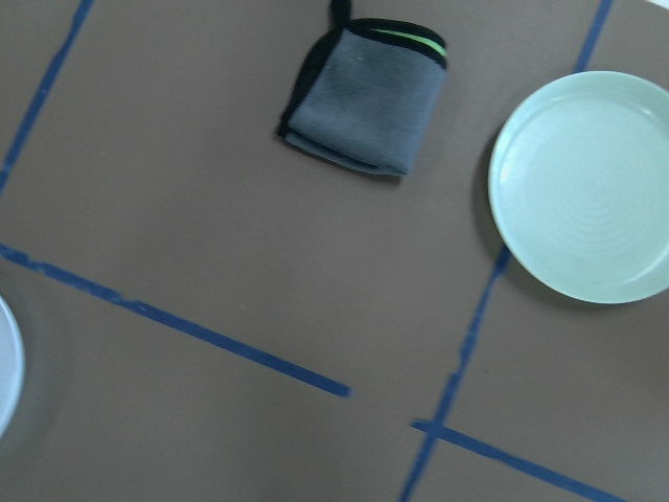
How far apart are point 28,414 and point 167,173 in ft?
0.708

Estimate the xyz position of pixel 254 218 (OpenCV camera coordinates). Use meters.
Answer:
(-0.064, -0.025, 0.388)

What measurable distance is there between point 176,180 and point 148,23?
0.135 metres

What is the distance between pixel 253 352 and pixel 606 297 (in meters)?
0.280

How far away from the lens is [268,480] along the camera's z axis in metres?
0.370

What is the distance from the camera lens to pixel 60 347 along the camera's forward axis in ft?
1.234

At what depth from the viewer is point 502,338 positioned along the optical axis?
0.383 meters

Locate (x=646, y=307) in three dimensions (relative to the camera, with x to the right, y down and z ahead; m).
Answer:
(0.253, 0.048, 0.390)

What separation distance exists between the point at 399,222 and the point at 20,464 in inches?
13.75

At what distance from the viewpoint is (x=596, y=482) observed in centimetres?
37.7

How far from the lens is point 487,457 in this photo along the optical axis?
37.5 centimetres

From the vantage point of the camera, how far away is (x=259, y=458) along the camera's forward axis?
37.1 cm

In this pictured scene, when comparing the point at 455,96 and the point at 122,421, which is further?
the point at 455,96

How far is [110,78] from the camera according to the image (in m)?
0.396

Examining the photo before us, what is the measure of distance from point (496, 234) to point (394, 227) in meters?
0.082

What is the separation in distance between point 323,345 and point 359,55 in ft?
0.765

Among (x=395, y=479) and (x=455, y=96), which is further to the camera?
(x=455, y=96)

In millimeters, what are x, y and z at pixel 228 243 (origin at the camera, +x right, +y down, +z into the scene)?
(-85, -5, 385)

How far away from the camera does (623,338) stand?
387mm

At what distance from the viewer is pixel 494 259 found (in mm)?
389
